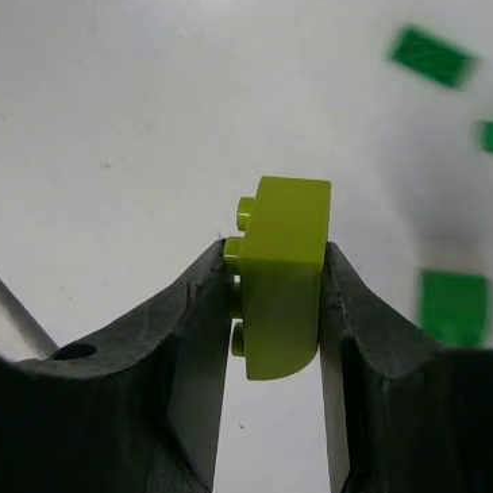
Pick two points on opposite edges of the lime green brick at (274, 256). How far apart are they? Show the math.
Real span: about 5.5 cm
Endpoints: (263, 380), (281, 178)
Apparent span = sqrt((281 - 263)^2 + (380 - 178)^2) = 203 px
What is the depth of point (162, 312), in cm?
9.3
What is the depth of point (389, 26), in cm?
22.0
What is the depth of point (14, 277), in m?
0.310
